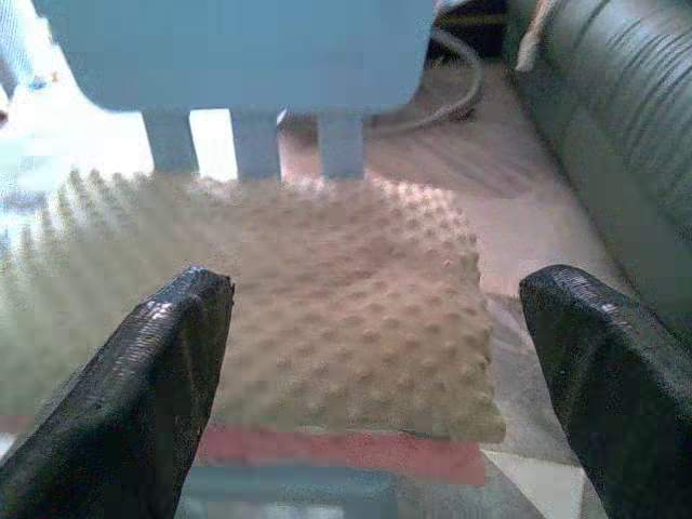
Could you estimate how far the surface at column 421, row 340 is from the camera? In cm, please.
30.3 centimeters.

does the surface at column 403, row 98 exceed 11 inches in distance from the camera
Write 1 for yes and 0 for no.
1

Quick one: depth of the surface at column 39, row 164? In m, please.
1.282 meters.

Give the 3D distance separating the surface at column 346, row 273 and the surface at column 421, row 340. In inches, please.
3.3 inches.

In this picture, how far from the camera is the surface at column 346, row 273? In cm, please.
35.0 centimeters.

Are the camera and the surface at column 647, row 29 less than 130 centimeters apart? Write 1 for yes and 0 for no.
1

